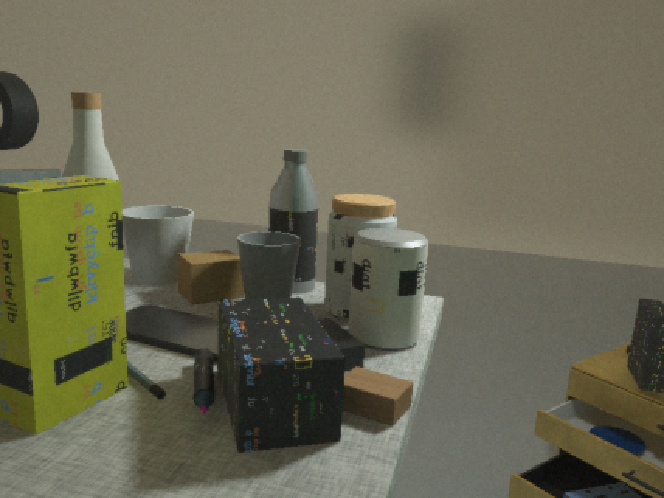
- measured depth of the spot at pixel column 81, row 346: 0.450 metres
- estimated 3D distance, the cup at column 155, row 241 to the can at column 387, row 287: 0.316 metres
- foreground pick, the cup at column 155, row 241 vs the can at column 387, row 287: The can
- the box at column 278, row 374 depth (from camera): 0.410 metres
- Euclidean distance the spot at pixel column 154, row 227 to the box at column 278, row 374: 0.390 metres
